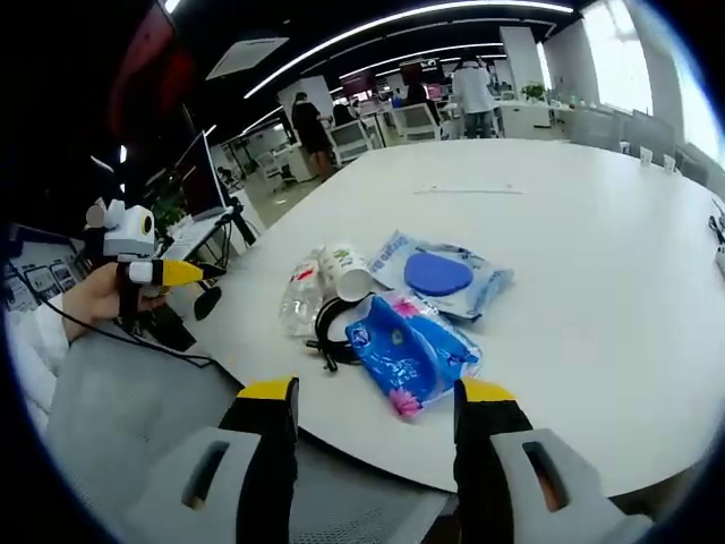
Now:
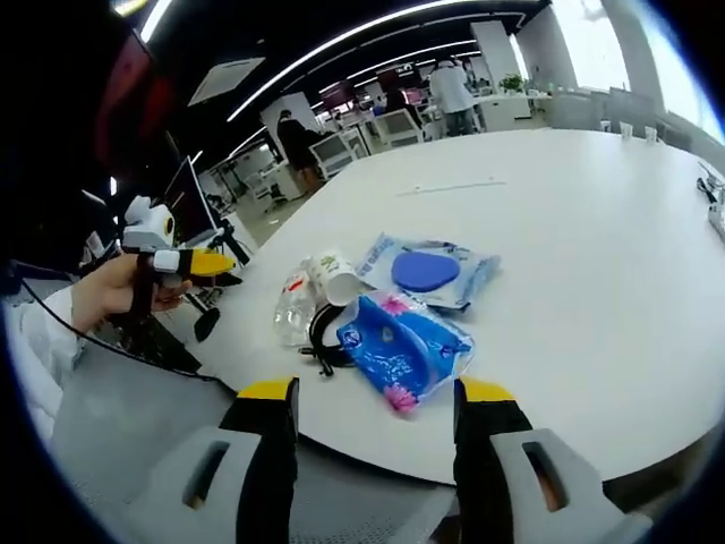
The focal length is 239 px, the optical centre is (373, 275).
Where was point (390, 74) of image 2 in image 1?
[413, 67]
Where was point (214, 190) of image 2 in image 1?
[225, 165]
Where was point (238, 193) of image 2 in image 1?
[248, 170]
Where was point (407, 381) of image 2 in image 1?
[412, 386]
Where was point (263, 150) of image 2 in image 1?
[277, 129]
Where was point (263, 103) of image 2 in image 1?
[281, 84]
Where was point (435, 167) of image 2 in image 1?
[453, 167]
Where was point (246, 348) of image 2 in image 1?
[247, 333]
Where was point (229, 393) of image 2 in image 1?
[227, 378]
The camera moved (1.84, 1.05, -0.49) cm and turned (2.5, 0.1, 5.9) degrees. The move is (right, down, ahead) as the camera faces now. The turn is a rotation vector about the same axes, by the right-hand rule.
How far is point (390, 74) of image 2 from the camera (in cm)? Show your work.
Match in image 1: (413, 67)
Lens distortion: too large to triangulate
Depth ≈ 244.5 cm
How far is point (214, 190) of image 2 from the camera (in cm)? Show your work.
Match in image 1: (225, 165)
Lens distortion: too large to triangulate
Depth ≈ 439.2 cm
